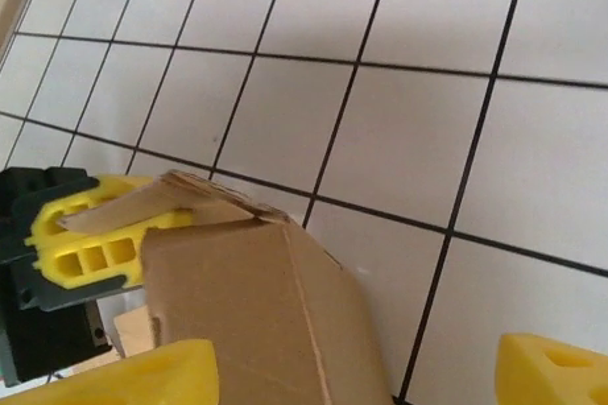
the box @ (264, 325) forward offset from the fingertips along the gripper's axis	5.5 cm
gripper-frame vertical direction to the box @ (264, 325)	down
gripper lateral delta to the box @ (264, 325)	left 2.6 cm
